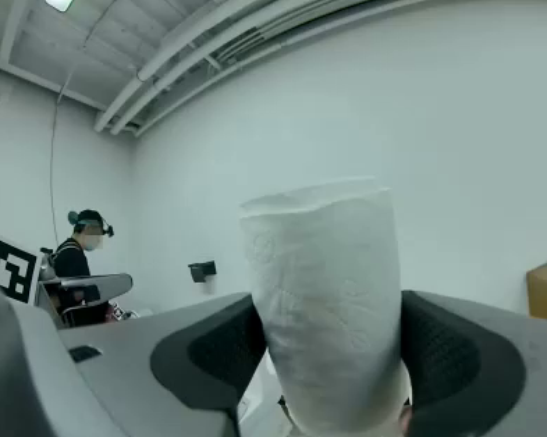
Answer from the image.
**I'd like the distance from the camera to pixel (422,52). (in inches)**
about 32.6 inches

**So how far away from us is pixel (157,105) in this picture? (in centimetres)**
about 219.1 centimetres

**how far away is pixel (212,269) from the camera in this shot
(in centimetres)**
about 163.2 centimetres

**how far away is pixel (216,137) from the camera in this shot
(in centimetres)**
about 166.0 centimetres

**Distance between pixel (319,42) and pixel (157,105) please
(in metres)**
about 1.949 metres

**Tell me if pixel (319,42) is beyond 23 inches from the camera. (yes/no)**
yes

